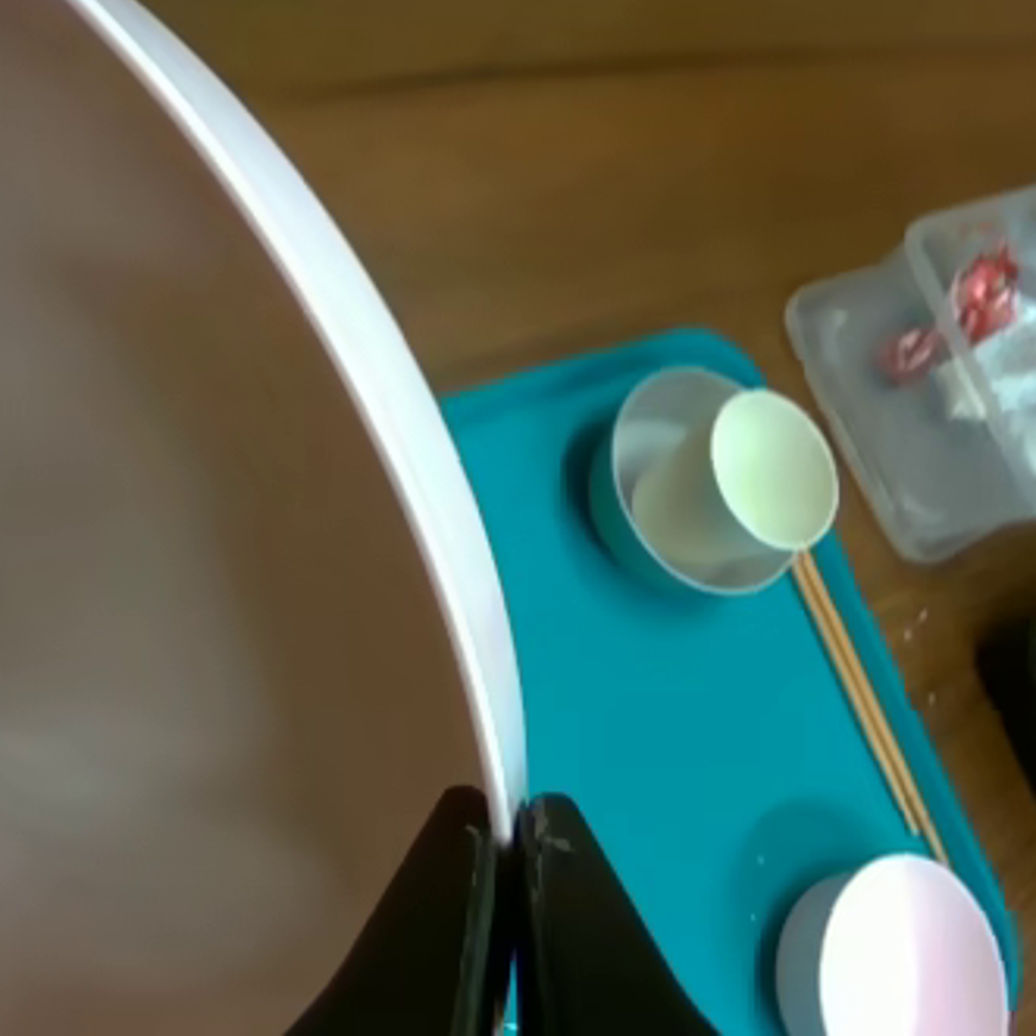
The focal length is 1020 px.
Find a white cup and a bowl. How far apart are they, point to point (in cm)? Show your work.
White cup: pixel (737, 499), depth ~ 46.2 cm
Bowl: pixel (890, 962), depth ~ 48.7 cm
Difference in the image plane ~ 23.8 cm
Depth difference = 48.7 - 46.2 = 2.5 cm
Straight-line distance = sqrt(difference in the image plane**2 + depth difference**2) = sqrt(23.8**2 + 2.5**2) = 23.9 cm
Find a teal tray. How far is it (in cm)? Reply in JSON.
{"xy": [696, 737], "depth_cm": 52.0}
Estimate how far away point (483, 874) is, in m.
0.076
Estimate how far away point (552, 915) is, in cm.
6.8
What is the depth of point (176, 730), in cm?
14.5
